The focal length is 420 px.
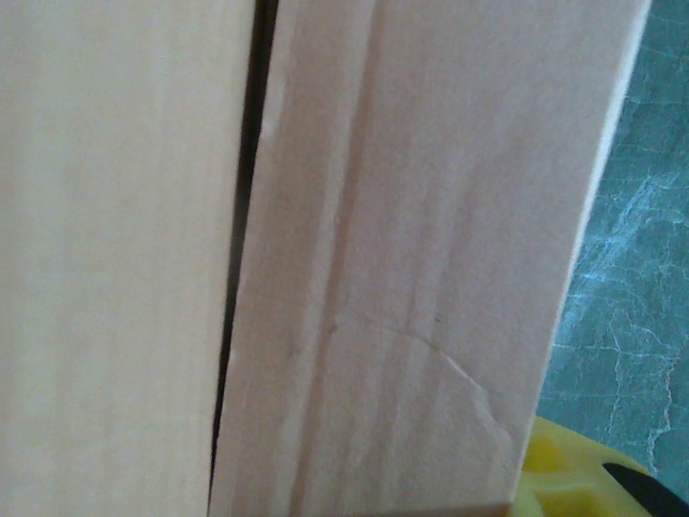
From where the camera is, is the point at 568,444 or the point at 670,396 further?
the point at 670,396

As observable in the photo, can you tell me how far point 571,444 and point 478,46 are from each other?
0.057 metres

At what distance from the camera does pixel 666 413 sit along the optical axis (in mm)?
152

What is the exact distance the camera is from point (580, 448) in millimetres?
62

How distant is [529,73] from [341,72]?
0.019 m

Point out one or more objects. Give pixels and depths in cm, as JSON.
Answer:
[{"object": "box", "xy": [409, 269], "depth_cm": 4.7}]

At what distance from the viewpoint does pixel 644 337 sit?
0.150 meters

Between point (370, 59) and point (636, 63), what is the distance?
143mm

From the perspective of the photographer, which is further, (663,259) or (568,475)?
(663,259)

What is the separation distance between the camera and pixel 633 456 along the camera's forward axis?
155mm

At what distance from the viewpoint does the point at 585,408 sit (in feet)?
0.504

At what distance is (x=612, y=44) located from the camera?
41mm

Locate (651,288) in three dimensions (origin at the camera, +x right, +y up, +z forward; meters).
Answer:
(0.110, -0.010, 0.148)

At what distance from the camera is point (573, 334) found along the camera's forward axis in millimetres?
151

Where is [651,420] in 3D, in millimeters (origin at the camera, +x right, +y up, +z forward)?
(114, -59, 153)

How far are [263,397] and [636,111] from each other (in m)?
0.157

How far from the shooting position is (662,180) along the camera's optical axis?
14.4cm

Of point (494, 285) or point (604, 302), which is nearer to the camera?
point (494, 285)
